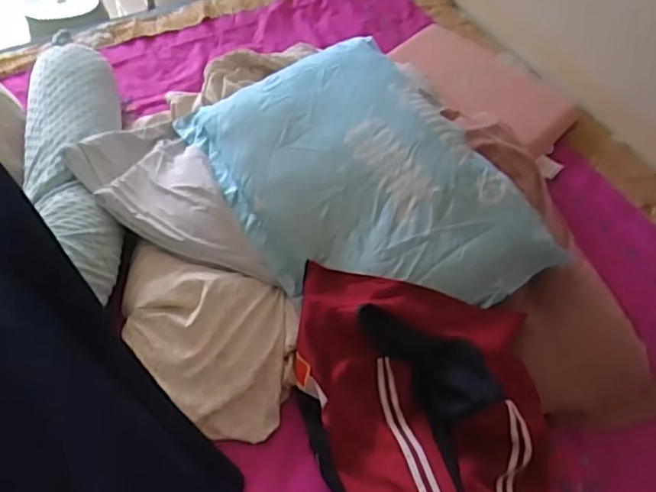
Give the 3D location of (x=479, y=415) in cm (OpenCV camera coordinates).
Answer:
(24.5, 27.6, 99.2)

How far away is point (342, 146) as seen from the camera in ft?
3.884

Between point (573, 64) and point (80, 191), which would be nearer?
point (80, 191)

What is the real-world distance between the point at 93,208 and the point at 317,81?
0.513 m

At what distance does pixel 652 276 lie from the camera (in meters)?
1.298

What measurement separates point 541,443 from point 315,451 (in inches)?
14.83

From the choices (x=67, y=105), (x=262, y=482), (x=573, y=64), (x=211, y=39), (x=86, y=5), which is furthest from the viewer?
(x=86, y=5)

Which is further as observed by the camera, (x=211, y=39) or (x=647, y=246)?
(x=211, y=39)

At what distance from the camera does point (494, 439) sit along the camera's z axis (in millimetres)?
982

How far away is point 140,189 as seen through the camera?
1.191 meters

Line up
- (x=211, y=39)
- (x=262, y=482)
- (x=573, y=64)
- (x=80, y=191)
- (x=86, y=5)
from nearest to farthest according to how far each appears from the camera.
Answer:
(x=262, y=482)
(x=80, y=191)
(x=211, y=39)
(x=573, y=64)
(x=86, y=5)

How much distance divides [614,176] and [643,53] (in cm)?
50.6

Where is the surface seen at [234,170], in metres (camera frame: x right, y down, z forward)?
(-0.184, -0.149, 1.208)

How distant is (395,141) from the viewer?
117.1cm

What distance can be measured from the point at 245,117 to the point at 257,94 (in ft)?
0.206

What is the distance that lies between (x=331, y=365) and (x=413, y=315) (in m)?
0.182

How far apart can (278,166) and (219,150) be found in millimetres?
150

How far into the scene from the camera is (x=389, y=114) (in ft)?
3.926

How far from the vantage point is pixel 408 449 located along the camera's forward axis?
102.5 cm

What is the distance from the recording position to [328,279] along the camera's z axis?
112.2 centimetres

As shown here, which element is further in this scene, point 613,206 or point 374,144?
point 613,206

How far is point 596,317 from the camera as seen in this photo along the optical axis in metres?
1.134

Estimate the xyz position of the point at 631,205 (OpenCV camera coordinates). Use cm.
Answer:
(65.7, -8.7, 132.2)
